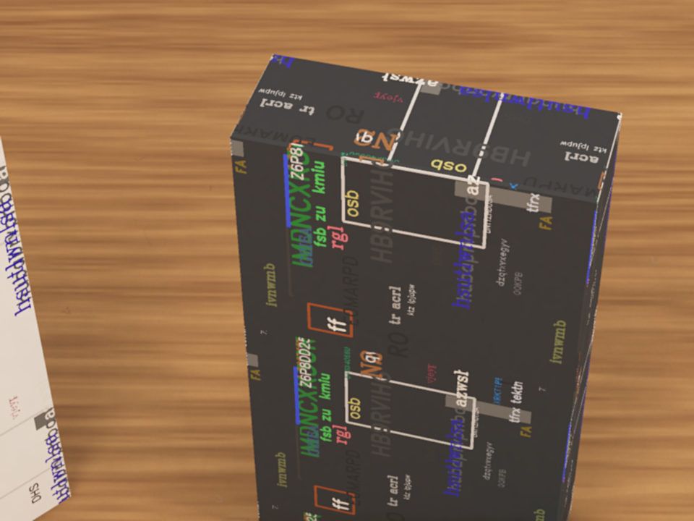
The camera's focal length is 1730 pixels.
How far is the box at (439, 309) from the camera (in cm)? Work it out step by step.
True size ≈ 9.7 cm
Edges: (241, 284), (593, 329)
Size in the image = √((593 - 241)² + (329 - 284)²) = 355 px
Depth = focal length · true size / size in the image = 1730 · 9.7 / 355 = 47.3 cm
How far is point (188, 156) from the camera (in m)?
0.676
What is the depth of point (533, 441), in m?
0.478
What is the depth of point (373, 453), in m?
0.502
